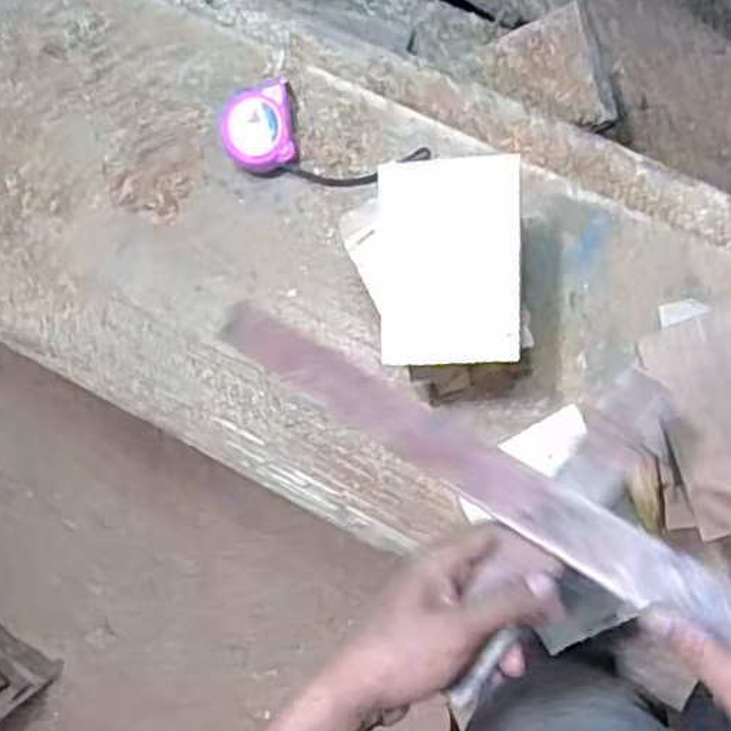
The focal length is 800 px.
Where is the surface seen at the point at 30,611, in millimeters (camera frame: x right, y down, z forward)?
(-667, 492, 1548)

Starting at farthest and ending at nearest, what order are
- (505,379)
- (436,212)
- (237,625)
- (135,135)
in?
(237,625), (135,135), (505,379), (436,212)

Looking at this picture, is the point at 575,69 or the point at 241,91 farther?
the point at 575,69

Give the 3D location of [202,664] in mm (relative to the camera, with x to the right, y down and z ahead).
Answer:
(-310, 569, 1458)

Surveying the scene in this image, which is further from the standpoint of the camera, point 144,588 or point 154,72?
point 144,588

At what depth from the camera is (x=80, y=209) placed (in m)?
0.860

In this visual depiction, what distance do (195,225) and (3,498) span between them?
39.59 inches

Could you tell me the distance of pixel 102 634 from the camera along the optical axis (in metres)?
1.484

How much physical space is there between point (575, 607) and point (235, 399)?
1.291ft

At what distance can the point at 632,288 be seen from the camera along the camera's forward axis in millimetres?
714

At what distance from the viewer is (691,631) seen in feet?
1.214

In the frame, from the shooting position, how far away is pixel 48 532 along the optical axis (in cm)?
153.8

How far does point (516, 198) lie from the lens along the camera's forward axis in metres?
0.621

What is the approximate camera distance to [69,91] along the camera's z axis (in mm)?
868

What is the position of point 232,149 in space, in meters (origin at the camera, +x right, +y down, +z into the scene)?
(-0.123, -0.193, 0.790)

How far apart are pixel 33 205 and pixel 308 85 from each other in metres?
0.314

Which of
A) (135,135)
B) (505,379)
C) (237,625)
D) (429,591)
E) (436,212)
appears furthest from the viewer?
(237,625)

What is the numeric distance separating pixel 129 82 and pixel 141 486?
824 mm

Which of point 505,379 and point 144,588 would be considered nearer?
point 505,379

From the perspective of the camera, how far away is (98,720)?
150.8 centimetres

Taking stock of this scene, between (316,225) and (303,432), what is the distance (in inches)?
7.70

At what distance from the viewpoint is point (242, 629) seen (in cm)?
142.7

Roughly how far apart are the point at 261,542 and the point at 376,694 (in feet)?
3.425
